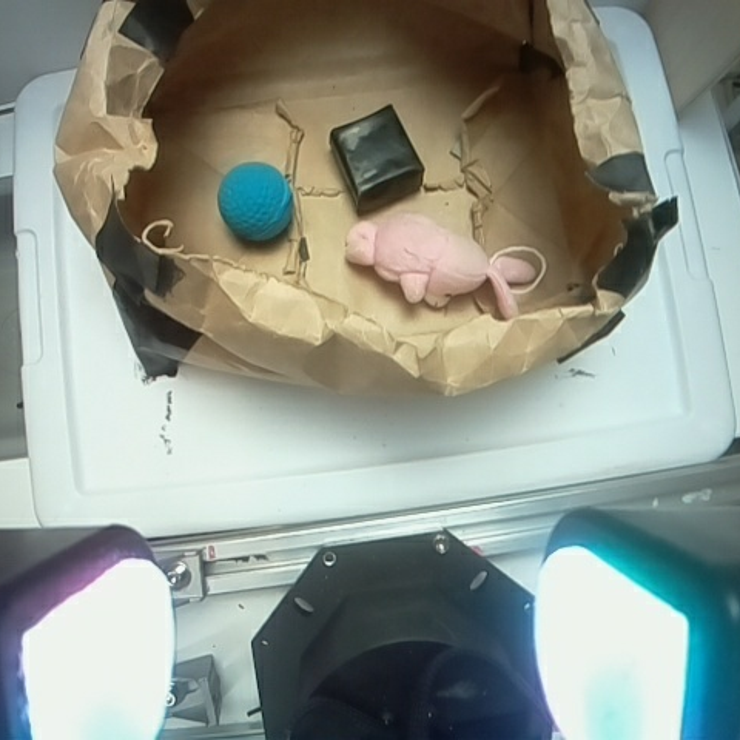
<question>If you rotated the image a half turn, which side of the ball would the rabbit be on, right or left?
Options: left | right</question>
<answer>left</answer>
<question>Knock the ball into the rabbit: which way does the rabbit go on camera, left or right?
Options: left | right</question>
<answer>right</answer>
